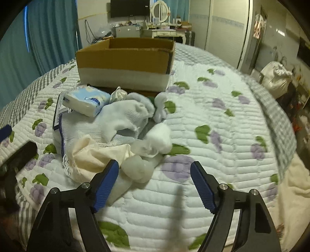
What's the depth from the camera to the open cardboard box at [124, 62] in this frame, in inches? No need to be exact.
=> 8 in
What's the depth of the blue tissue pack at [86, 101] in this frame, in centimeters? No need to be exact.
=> 13 cm
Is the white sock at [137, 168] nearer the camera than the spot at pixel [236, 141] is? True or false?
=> true
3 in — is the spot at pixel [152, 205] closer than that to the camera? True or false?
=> false
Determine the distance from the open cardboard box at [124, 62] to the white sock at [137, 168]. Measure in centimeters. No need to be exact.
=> 19 cm
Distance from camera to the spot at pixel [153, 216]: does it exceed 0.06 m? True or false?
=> true
